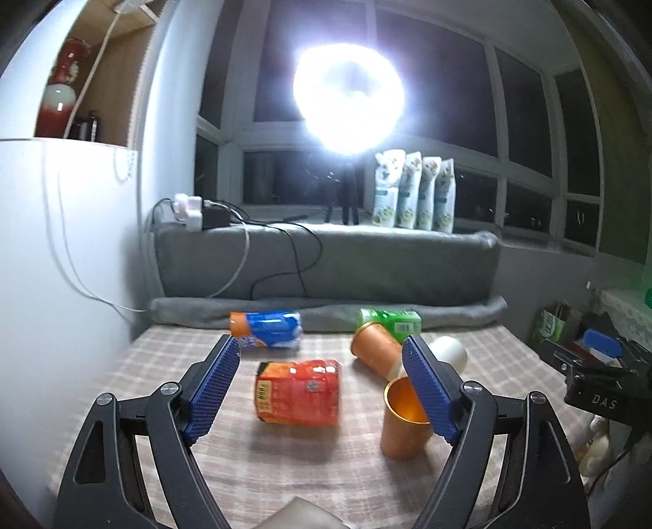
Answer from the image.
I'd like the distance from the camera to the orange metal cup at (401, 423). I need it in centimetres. roughly 18.9 cm
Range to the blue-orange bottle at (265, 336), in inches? roughly 15.9 in
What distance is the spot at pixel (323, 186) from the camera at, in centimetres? roughly 125.2 cm
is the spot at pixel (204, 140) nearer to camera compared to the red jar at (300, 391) no
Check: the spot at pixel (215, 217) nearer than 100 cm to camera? yes
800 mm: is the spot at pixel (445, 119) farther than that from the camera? yes
